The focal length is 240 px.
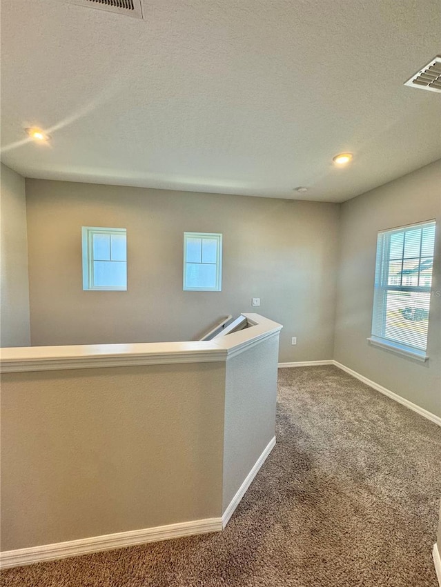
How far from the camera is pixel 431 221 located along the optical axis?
7.97 ft

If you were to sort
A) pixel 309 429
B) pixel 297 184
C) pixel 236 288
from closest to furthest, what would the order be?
pixel 309 429 → pixel 297 184 → pixel 236 288

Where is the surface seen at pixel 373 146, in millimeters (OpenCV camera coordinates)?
(1350, -1303, 2101)

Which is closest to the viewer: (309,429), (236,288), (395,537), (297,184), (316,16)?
(316,16)

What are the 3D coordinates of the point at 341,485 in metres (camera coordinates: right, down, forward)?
(0.83, 1.31, 1.62)

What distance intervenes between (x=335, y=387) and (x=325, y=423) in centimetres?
91

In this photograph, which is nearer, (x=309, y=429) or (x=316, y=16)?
(x=316, y=16)

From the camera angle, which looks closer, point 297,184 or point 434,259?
point 434,259

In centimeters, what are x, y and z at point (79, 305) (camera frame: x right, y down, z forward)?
(-191, 16, 322)

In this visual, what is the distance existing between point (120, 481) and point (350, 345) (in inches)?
134

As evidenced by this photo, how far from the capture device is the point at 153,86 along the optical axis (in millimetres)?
1473

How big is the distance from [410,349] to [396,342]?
204mm

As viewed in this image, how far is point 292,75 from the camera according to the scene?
1368mm

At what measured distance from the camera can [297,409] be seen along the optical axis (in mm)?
2562

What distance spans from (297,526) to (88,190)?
3899 millimetres

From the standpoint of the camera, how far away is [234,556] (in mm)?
1184

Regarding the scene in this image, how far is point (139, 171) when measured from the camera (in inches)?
107

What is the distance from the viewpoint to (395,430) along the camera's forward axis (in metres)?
2.23

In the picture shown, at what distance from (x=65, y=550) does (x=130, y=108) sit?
2.62m

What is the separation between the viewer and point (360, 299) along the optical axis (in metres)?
3.38

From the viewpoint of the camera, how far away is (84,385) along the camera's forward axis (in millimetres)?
1095

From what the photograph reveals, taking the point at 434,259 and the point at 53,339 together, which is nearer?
the point at 434,259

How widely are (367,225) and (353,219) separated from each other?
317 millimetres
